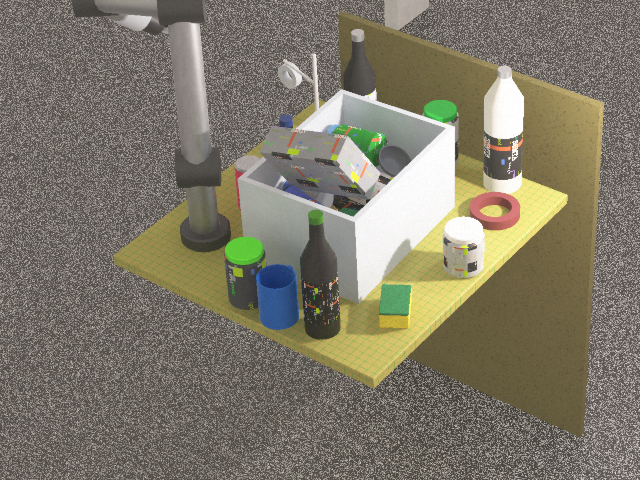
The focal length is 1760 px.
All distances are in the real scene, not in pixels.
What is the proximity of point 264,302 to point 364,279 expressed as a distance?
0.747 feet

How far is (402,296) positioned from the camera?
3.698m

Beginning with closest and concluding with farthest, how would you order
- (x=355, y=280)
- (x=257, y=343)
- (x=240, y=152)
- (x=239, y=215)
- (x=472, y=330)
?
(x=355, y=280)
(x=239, y=215)
(x=472, y=330)
(x=257, y=343)
(x=240, y=152)

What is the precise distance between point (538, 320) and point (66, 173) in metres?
1.864

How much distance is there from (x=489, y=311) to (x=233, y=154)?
141.7 centimetres

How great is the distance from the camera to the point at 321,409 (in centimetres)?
473.9

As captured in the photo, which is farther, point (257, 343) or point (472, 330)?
point (257, 343)

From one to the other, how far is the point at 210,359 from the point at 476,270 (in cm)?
133.0

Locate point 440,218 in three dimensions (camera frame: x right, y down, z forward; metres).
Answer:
(0.272, -0.048, 3.960)

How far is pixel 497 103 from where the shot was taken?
3.888 m

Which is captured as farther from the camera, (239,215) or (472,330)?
(472,330)

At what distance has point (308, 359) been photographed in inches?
192.91

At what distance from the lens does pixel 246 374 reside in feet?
15.957

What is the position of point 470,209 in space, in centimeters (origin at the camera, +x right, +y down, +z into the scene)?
(33.9, -6.9, 395.2)

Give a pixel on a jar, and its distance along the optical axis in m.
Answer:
[243, 271], 3.678 m

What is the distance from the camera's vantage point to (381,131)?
398.8 cm

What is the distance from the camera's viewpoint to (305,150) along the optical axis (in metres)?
3.673

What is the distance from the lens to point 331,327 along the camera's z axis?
3.651 m
